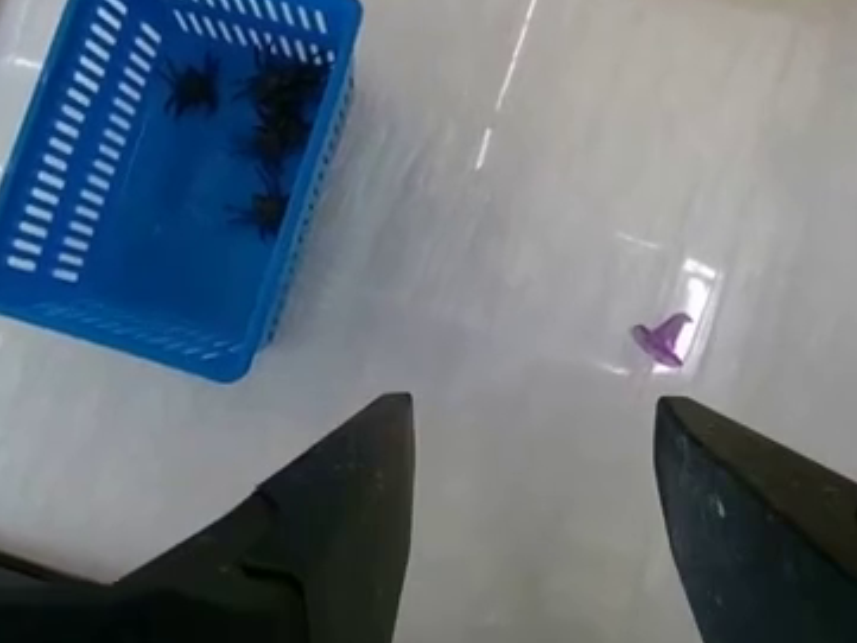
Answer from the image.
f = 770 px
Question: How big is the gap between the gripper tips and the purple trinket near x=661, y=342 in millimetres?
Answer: Distance is 225 mm.

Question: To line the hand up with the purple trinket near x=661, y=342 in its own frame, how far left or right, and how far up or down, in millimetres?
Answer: Shift 70 mm to the right and 74 mm down.

